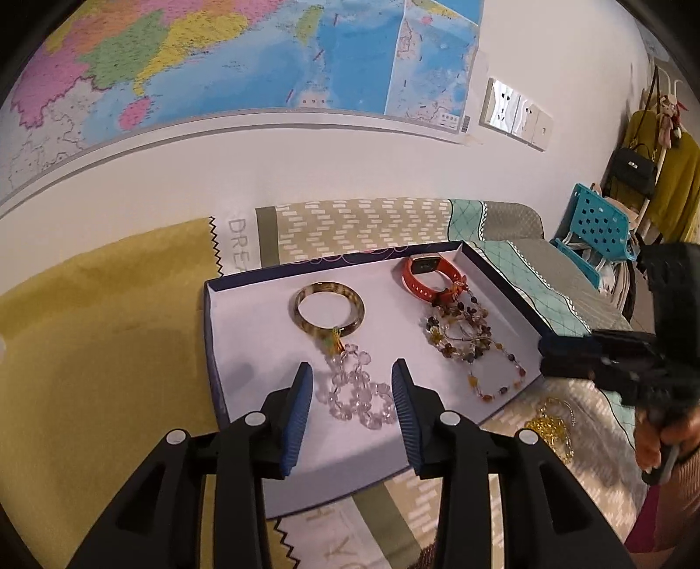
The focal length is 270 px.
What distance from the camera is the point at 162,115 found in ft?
0.53

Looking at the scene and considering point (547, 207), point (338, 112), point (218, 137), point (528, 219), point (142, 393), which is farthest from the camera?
point (547, 207)

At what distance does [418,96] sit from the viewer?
25.9cm

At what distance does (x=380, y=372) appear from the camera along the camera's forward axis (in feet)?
0.66

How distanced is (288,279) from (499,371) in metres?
0.21

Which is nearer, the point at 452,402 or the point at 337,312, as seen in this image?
the point at 452,402

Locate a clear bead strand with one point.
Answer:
(359,394)

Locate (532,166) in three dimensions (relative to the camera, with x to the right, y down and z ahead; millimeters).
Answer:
(400, -300, 433)

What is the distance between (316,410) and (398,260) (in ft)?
0.60

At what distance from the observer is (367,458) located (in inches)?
6.01

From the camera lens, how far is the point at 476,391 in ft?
0.65

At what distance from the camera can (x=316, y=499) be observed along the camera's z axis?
0.420 ft

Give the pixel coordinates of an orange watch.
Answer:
(427, 276)

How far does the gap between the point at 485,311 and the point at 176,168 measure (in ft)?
1.18

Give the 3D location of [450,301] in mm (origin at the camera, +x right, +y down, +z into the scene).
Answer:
(101, -1, 256)

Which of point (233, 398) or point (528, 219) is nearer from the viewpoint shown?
point (233, 398)

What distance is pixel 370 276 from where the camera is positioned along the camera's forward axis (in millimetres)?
275

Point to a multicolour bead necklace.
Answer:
[470,342]

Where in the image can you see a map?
[263,57]

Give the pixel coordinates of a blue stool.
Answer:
[600,228]

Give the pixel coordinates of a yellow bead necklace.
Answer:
[549, 427]

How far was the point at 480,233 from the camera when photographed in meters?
0.45

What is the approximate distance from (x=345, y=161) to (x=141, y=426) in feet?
1.10
